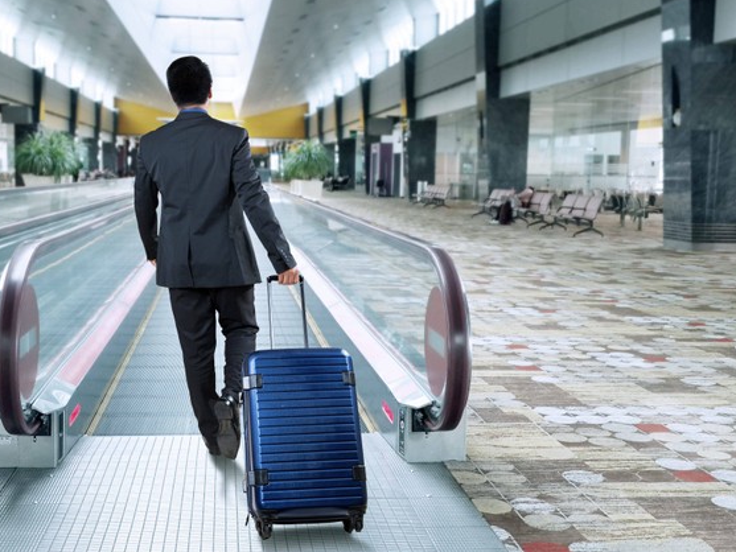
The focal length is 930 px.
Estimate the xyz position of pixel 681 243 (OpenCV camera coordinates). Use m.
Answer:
(5.94, -0.61, 17.89)

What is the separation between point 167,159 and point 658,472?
8.72 ft

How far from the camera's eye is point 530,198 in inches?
1037

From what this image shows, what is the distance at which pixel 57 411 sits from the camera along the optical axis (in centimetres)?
426

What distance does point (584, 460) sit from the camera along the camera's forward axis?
4.57 m

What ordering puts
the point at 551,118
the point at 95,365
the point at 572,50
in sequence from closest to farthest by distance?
the point at 95,365, the point at 572,50, the point at 551,118

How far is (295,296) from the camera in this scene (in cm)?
1040

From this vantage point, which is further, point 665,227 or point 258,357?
point 665,227

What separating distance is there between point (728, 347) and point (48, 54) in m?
44.6

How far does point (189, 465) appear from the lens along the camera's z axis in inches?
169

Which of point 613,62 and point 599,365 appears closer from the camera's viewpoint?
point 599,365

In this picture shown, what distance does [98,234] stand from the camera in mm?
7828

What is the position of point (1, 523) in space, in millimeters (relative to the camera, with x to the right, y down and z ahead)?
(-1368, 926, 3464)

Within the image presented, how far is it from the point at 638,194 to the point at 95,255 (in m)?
22.2

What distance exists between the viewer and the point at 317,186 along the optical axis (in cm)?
4264

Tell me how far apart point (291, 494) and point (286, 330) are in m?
5.68

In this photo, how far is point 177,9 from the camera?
45.1m

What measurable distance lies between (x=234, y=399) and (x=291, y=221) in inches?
310

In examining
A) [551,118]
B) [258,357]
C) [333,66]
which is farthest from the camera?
[333,66]

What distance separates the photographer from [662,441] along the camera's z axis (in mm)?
4948

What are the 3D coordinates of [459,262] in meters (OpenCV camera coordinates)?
(1.45, -0.22, 14.94)

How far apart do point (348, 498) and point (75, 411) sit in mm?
1987

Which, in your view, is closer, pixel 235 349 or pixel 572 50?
pixel 235 349
